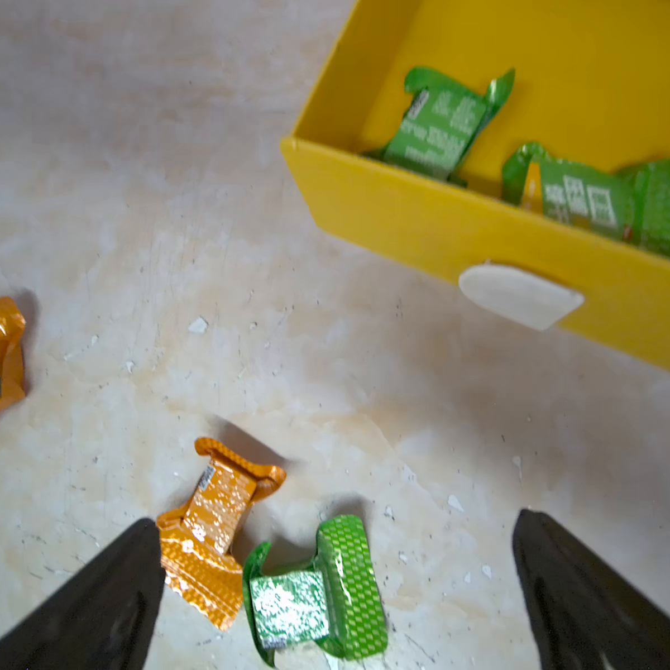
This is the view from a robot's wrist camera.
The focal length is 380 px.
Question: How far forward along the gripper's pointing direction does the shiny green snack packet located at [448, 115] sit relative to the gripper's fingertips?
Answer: 0.129 meters.

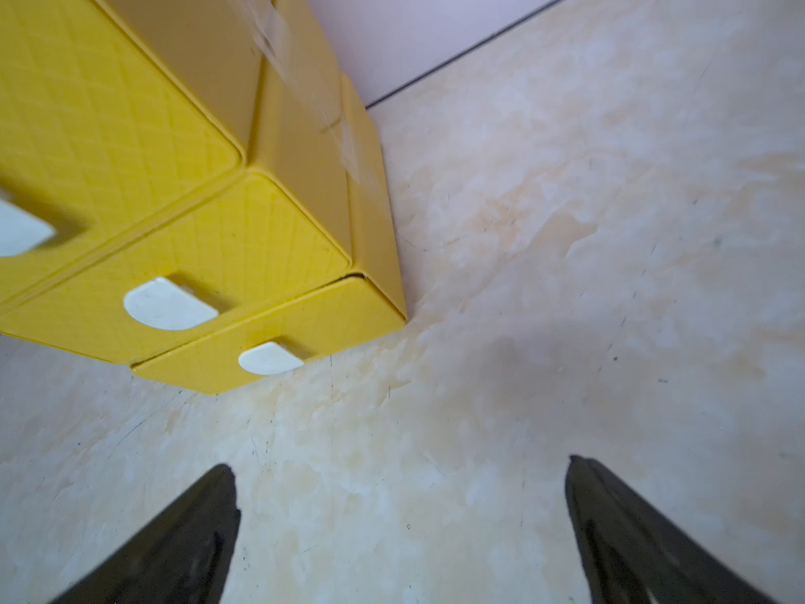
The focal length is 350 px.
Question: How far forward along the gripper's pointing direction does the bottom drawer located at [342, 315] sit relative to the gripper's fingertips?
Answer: 0.125 meters.

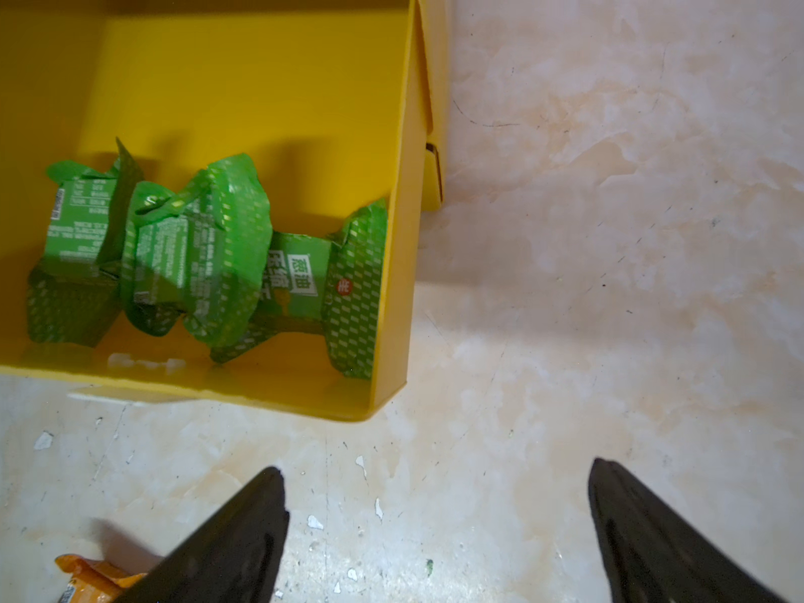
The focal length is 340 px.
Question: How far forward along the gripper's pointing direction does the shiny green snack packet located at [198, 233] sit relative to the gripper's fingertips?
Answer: 0.065 meters.

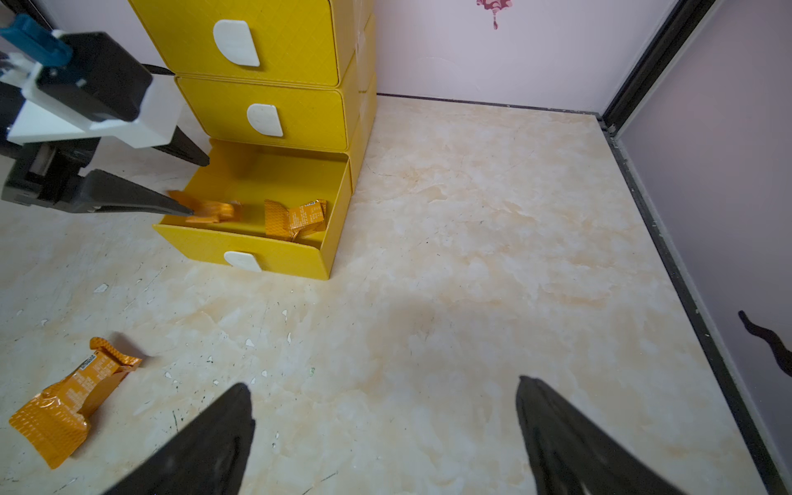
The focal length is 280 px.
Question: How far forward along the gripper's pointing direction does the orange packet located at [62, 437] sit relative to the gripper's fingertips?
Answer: 0.074 meters.

